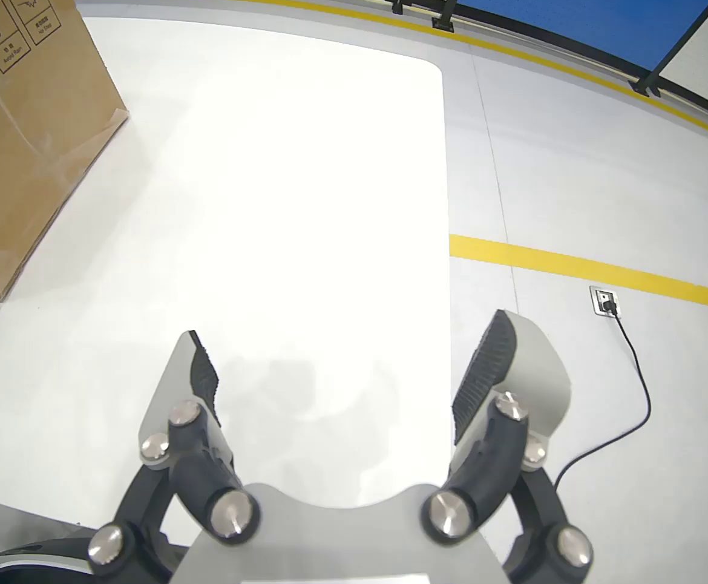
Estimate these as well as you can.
| pixel [587, 81] distance from viewpoint | 1.80 m |
| pixel [581, 26] range from camera | 1.67 m |
| camera depth of pixel [507, 38] | 1.83 m |
| pixel [518, 158] camera depth | 1.39 m |
| pixel [566, 129] depth (from camera) | 1.55 m |
| camera-to-pixel [640, 27] distance | 1.58 m |
| depth of pixel [195, 165] | 0.30 m |
